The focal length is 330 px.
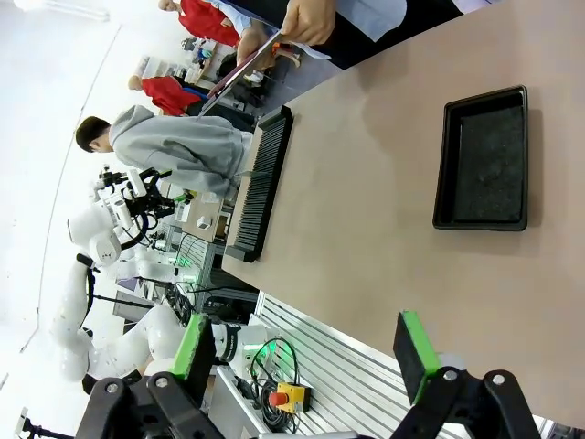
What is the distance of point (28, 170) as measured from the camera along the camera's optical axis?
3899mm

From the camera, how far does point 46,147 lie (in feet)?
13.18

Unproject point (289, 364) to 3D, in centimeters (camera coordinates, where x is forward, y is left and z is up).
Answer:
(94.8, 1.3, -42.1)

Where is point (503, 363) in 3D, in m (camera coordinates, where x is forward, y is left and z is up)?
(0.303, -0.243, -0.158)

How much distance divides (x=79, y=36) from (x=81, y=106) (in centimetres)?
131.3

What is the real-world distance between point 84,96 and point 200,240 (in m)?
3.98

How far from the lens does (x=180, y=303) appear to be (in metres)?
2.26

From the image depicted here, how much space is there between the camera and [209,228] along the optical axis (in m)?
2.11

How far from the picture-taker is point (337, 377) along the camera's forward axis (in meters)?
0.76

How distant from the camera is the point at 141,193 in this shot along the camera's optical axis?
778mm

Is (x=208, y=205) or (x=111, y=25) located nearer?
(x=208, y=205)

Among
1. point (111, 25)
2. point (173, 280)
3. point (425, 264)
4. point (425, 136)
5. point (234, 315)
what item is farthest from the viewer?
point (111, 25)

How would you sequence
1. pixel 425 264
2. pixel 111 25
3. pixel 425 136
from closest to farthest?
1. pixel 425 264
2. pixel 425 136
3. pixel 111 25

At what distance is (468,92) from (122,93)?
548.8 centimetres

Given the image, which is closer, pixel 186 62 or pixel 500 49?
pixel 500 49

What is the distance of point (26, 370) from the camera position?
3.27 metres

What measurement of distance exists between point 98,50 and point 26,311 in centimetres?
444.3

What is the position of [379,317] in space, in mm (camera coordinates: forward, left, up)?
(502, -138, -145)

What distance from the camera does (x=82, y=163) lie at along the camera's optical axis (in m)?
4.36

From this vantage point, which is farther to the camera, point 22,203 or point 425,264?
point 22,203

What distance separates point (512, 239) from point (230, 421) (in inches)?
44.11

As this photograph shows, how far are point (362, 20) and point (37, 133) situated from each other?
17.738ft

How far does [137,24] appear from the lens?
14.805ft
